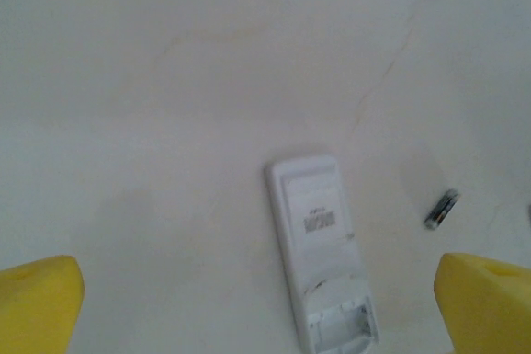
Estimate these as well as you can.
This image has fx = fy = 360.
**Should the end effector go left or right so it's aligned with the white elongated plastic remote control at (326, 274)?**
Right.

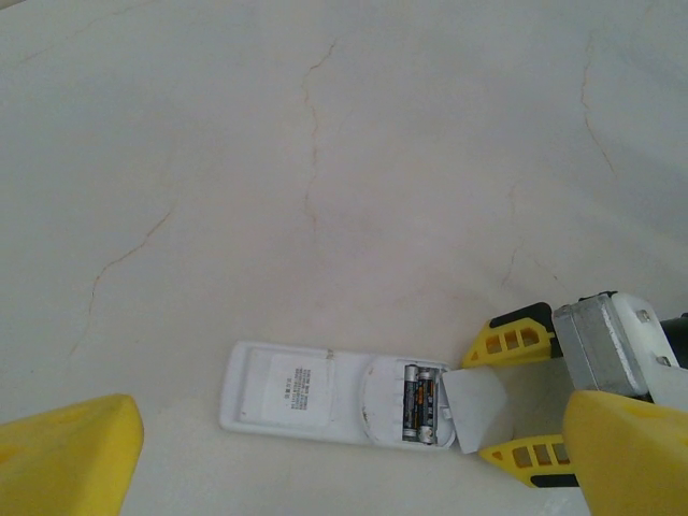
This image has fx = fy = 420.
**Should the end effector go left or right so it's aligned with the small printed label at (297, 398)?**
Left.

